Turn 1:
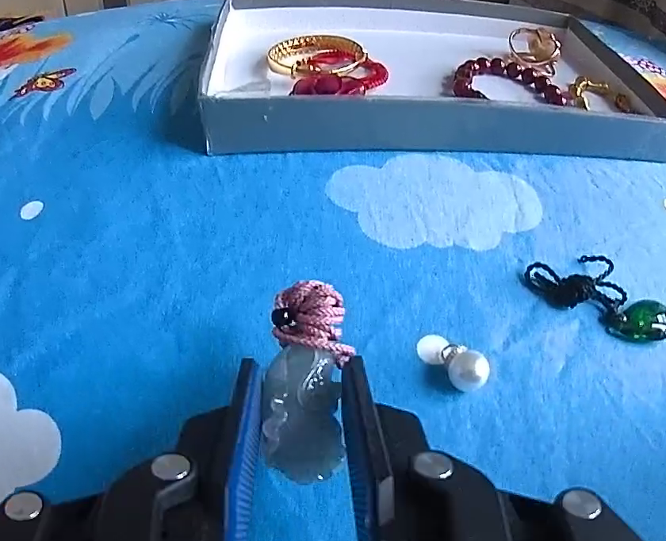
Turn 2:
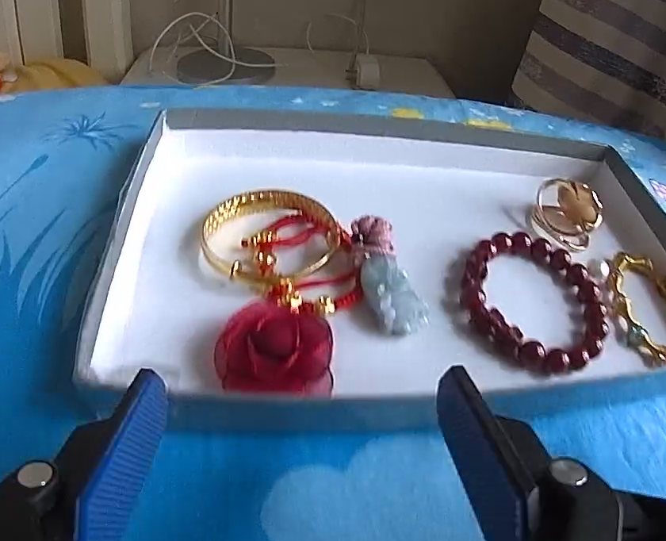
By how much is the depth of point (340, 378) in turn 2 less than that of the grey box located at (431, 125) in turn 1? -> 52 mm.
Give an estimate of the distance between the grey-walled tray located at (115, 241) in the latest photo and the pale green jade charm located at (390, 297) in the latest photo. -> 111 mm.
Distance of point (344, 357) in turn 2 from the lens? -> 187 mm.
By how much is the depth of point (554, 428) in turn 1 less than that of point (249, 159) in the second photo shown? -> 118 mm.
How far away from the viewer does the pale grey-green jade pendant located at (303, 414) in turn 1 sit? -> 114 mm.
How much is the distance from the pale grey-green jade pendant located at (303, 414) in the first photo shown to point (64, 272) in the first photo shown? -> 128 mm.
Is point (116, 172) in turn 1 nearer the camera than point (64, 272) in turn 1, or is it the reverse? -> Point (64, 272) in turn 1.
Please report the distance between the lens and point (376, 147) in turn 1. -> 240 mm.
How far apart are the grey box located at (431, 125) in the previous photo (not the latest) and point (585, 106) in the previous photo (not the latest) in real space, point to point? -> 133 mm.
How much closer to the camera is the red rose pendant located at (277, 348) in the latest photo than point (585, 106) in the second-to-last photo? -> 119 mm.
